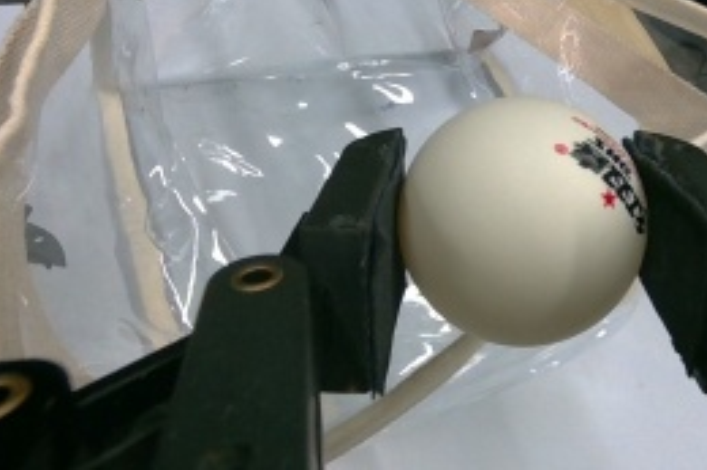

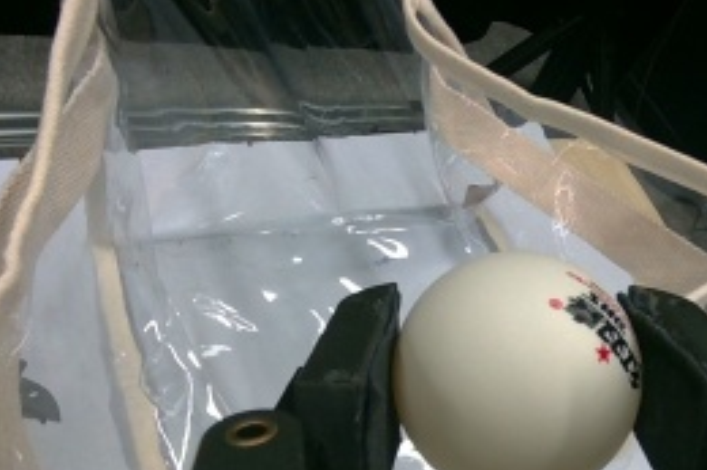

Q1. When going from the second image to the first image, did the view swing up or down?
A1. Down

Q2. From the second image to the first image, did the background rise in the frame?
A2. Yes

